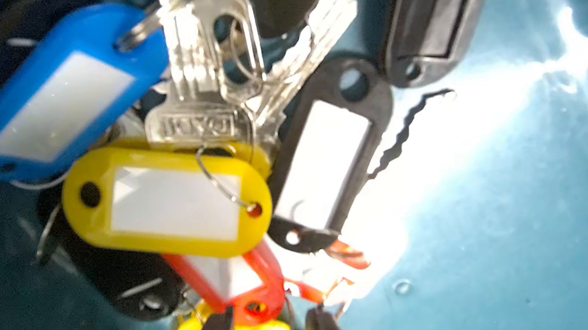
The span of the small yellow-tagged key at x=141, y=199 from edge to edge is 0.023m.
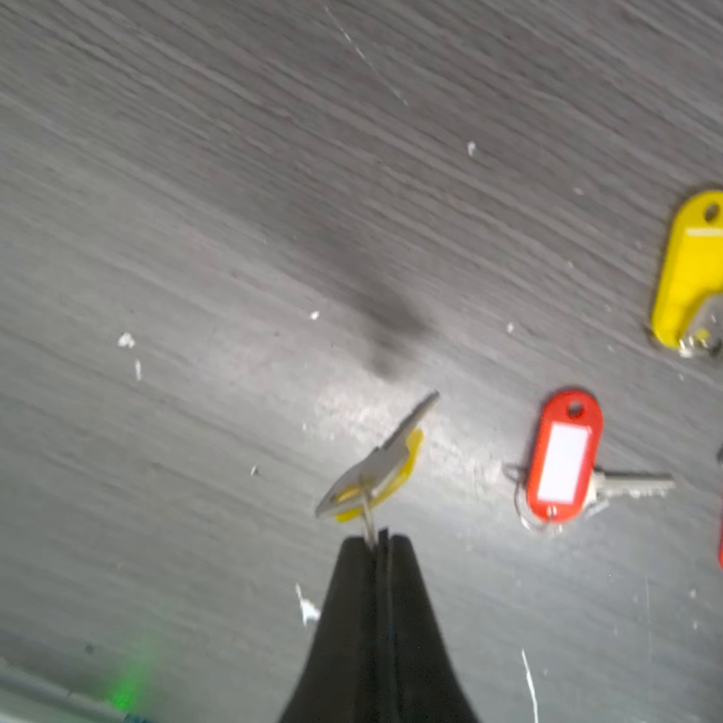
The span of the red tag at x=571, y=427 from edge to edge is 0.023m.
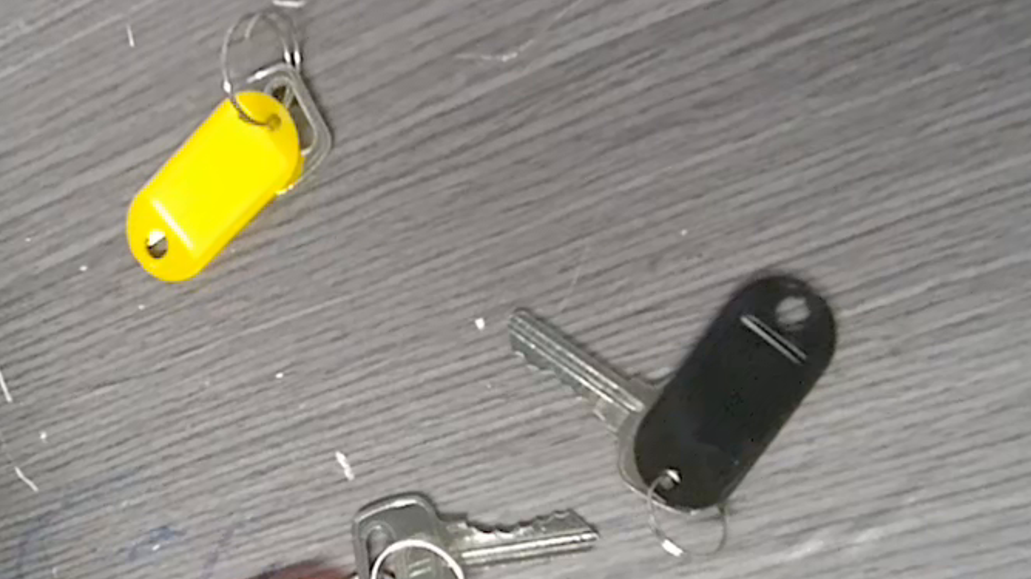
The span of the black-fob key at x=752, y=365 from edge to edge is 0.023m.
